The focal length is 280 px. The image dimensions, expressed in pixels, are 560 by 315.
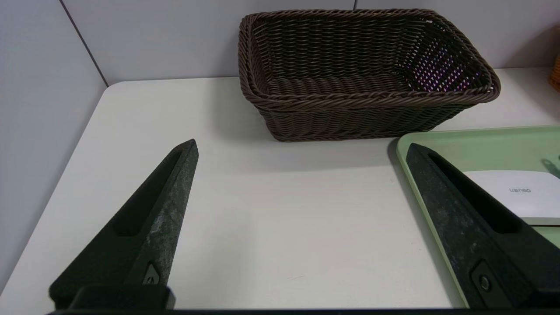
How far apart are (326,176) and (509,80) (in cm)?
40.7

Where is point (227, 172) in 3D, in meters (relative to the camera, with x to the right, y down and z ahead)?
(-0.065, 0.016, 0.355)

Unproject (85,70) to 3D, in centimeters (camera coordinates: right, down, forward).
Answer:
(-29.2, -13.4, 42.0)

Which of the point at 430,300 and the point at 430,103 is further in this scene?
the point at 430,103

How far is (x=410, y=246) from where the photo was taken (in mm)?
294

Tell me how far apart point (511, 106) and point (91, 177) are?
0.62 m

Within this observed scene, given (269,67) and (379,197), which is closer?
(379,197)

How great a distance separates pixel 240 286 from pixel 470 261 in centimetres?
22.7

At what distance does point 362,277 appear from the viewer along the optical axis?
0.27 m

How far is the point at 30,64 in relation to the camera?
1.041 feet

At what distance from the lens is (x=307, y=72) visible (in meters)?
0.46

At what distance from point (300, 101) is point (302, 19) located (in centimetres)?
17.9

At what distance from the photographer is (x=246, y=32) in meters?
0.37

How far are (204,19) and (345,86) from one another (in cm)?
23.6

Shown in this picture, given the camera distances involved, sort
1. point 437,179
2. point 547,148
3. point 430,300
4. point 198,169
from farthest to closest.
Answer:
point 547,148 → point 198,169 → point 430,300 → point 437,179

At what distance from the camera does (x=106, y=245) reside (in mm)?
69

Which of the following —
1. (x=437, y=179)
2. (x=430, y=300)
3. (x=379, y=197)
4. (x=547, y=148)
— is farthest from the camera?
(x=547, y=148)

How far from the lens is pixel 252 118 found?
0.42 m

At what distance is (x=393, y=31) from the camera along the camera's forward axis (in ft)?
1.40

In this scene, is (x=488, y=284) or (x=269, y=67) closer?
(x=488, y=284)

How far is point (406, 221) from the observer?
31.3 centimetres

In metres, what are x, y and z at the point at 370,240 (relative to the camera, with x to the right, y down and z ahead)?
(0.096, 0.086, 0.298)

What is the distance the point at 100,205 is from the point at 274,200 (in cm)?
20.1
